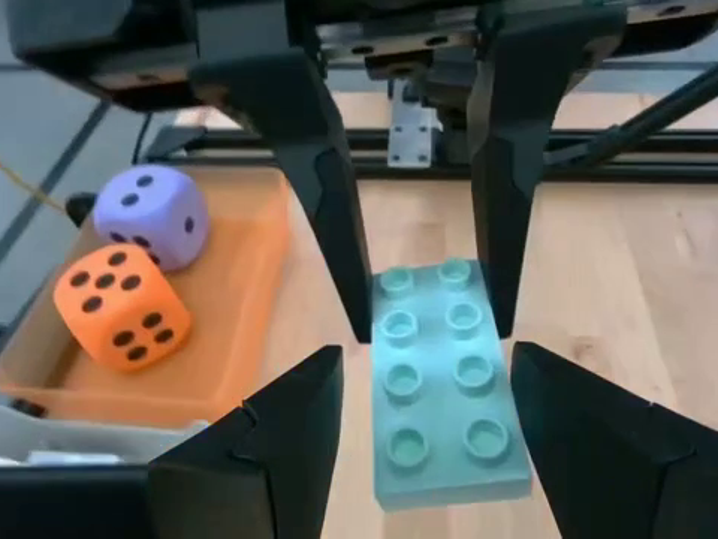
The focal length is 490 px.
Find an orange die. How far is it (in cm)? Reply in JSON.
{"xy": [124, 313], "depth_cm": 38.3}
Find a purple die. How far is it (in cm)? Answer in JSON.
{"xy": [151, 214], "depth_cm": 45.0}
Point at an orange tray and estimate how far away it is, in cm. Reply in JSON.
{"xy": [190, 388], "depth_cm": 42.2}
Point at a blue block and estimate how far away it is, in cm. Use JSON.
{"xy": [450, 455], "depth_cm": 10.0}
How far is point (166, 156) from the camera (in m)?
0.59
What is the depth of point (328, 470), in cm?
9.1
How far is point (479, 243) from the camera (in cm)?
13.2
